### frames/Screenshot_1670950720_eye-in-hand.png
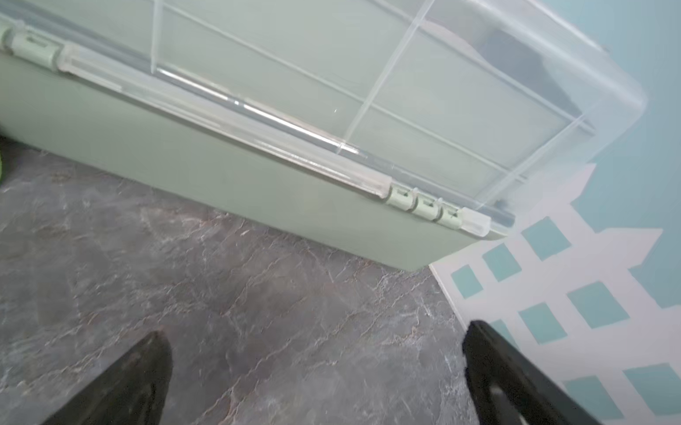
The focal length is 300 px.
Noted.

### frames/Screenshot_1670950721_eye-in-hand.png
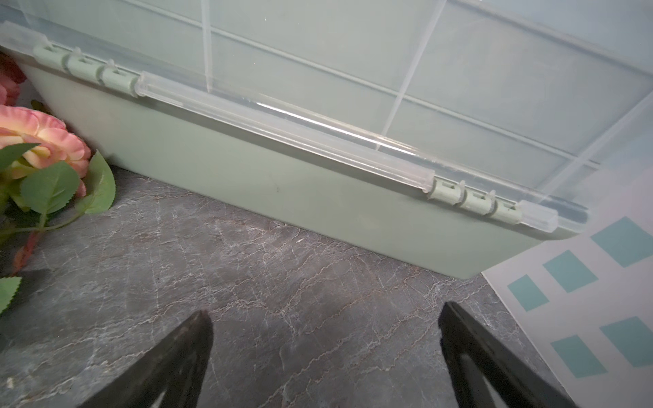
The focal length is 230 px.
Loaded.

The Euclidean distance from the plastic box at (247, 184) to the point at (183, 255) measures 3 inches.
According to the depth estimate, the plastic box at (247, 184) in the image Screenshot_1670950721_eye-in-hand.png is 8 inches from the camera.
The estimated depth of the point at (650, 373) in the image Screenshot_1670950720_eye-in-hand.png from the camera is 10 inches.
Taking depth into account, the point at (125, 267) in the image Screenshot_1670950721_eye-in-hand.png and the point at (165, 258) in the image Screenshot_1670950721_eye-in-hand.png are 1 inch apart.
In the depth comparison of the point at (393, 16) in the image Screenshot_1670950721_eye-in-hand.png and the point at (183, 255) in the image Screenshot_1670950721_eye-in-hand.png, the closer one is the point at (393, 16) in the image Screenshot_1670950721_eye-in-hand.png.
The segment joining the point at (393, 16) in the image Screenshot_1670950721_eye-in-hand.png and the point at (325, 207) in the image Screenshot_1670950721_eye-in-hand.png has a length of 5 inches.
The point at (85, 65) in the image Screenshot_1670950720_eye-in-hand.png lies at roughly 5 inches from the camera.
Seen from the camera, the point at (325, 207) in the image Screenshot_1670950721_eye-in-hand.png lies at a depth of 8 inches.
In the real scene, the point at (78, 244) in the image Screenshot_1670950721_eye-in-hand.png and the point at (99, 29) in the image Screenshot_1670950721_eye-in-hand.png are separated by 6 inches, point to point.
